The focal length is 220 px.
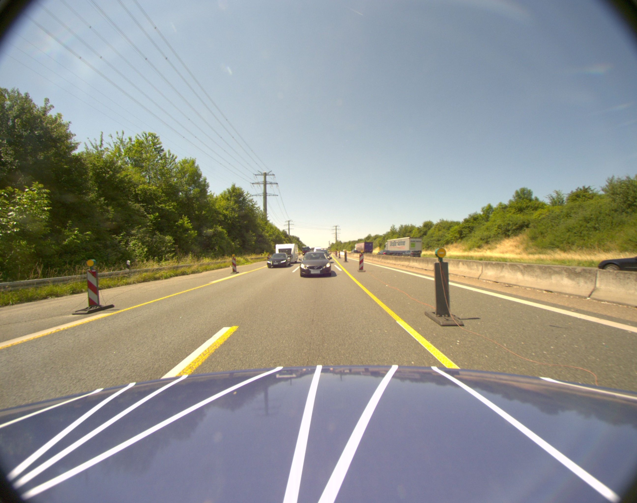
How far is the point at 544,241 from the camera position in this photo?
27870 mm

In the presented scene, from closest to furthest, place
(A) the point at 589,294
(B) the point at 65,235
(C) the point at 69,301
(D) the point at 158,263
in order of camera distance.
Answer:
(A) the point at 589,294 → (C) the point at 69,301 → (B) the point at 65,235 → (D) the point at 158,263

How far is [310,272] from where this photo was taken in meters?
12.3

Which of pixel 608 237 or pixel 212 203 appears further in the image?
pixel 212 203

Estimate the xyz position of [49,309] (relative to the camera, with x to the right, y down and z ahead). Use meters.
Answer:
(-9.15, 1.87, 7.57)

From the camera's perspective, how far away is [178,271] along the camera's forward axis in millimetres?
17561

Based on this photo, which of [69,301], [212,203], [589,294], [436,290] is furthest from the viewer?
[212,203]

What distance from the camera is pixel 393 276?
12.6m

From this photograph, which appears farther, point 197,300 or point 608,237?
point 608,237

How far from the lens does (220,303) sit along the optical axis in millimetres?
7426

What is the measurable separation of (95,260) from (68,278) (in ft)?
7.61

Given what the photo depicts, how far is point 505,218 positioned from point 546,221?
7.90m

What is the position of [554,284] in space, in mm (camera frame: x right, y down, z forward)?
(7253, 926, 6913)

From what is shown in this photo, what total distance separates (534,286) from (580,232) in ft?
95.1

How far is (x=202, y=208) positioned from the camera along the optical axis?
30.9m

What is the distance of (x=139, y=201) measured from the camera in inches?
877

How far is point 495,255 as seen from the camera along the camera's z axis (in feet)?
104

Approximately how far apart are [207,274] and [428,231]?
2591 inches

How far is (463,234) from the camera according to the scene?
167 ft

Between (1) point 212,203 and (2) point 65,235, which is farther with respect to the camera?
(1) point 212,203

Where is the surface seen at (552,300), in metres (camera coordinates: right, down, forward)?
(6.81, 1.34, 6.54)

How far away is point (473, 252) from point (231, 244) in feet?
135

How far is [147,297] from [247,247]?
37.0 meters
